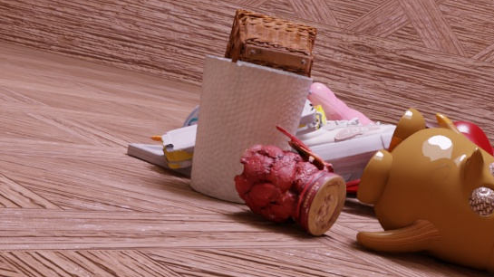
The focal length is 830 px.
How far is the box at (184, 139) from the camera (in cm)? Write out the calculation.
Edges: (162, 152), (317, 108)
Actual size ≈ 21.5 cm
Size in the image = √((317 − 162)² + (152 − 108)²) = 161 px
Depth = focal length × actual size ÷ size in the image = 830 × 21.5 ÷ 161 = 110.8 cm
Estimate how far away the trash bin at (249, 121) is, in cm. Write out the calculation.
Edges: (259, 65), (228, 201)
Actual size ≈ 17.1 cm
Size in the image = √((259 − 228)² + (201 − 65)²) = 139 px
Depth = focal length × actual size ÷ size in the image = 830 × 17.1 ÷ 139 = 102.1 cm
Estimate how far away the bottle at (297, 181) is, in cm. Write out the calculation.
Edges: (244, 150), (333, 224)
Actual size ≈ 12.7 cm
Size in the image = √((333 − 244)² + (224 − 150)²) = 116 px
Depth = focal length × actual size ÷ size in the image = 830 × 12.7 ÷ 116 = 90.9 cm
